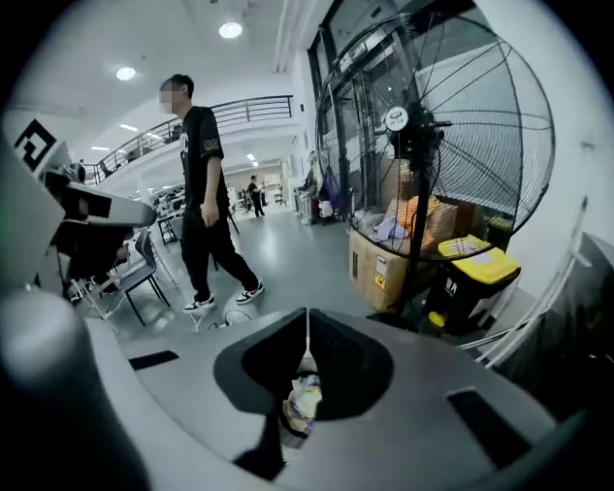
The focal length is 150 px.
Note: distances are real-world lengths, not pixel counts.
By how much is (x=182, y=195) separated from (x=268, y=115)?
3.588 m

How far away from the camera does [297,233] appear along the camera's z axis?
2650 mm

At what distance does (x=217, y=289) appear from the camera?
55.28 inches

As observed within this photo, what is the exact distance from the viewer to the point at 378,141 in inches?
59.75

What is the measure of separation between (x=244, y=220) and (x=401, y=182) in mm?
4203

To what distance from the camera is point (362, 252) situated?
39.77 inches

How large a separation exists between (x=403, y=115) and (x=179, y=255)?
3.570 metres

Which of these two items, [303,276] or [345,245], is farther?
[345,245]

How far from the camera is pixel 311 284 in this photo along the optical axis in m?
1.351

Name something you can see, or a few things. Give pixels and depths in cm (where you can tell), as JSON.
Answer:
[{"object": "yellow-lidded bin", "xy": [478, 271]}, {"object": "tall fan", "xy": [411, 119], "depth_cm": 25.9}, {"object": "person", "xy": [204, 190]}, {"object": "cardboard box", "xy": [378, 271], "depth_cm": 86.2}]

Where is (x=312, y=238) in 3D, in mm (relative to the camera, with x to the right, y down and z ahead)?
(95, -119, 2373)

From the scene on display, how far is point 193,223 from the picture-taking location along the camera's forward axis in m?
0.809

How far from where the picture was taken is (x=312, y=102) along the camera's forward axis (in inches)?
102.57

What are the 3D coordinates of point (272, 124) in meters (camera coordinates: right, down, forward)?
(-1.009, -3.422, 3.344)

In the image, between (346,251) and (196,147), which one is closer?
(196,147)

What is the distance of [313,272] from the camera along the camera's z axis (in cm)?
153.1

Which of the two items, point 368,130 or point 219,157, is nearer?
point 219,157

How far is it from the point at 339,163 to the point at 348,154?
283mm
